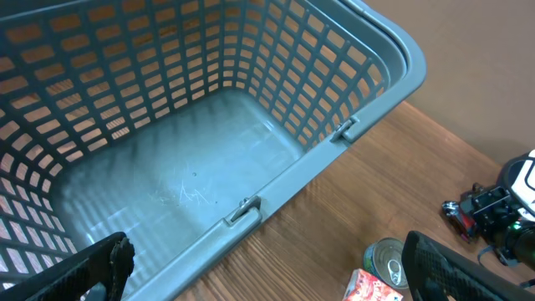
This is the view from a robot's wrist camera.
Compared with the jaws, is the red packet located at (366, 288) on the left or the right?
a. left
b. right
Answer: b. right
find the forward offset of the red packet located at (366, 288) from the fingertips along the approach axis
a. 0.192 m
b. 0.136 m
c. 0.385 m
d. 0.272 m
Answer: a. 0.192 m
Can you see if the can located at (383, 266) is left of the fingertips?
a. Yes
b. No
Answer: b. No
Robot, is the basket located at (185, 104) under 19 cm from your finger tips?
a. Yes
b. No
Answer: b. No
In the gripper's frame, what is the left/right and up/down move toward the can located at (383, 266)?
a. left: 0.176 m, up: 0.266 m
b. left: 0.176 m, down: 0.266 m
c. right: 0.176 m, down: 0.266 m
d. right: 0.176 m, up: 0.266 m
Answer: c. right: 0.176 m, down: 0.266 m
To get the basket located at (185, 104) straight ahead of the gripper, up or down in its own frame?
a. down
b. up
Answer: a. down
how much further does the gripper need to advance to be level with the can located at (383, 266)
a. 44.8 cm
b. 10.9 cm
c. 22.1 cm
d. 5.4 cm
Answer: c. 22.1 cm
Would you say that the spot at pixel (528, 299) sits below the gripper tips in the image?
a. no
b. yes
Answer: b. yes
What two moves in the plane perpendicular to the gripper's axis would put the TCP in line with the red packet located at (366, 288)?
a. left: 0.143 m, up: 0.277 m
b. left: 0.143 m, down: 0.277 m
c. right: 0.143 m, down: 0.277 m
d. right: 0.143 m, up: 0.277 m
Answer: c. right: 0.143 m, down: 0.277 m
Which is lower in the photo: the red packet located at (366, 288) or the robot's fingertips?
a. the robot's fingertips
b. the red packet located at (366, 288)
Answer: b. the red packet located at (366, 288)
